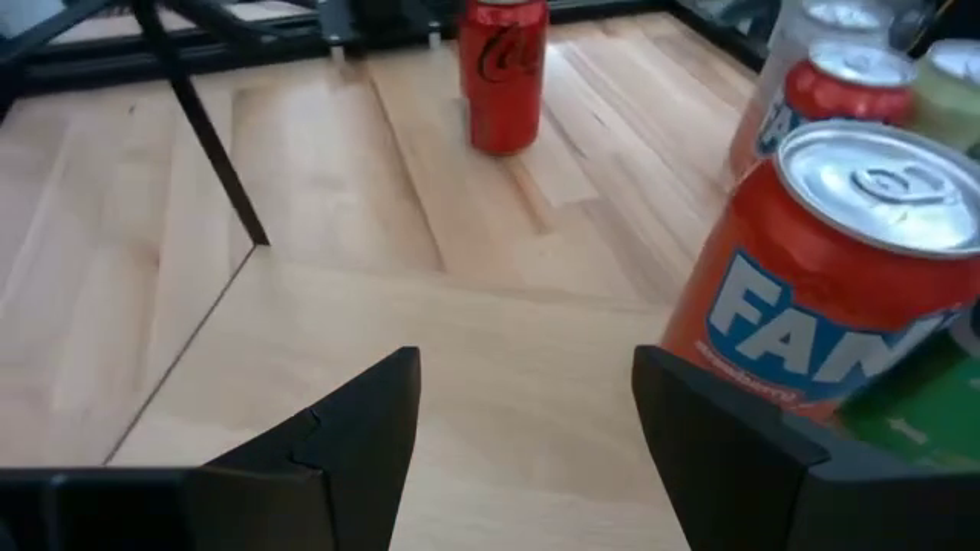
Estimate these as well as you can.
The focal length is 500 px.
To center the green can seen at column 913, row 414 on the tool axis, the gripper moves 142 millimeters to the right and 51 millimeters down.
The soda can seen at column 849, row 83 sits 271 millimeters from the gripper's fingertips.
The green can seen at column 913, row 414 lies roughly 160 millimeters from the fingertips.
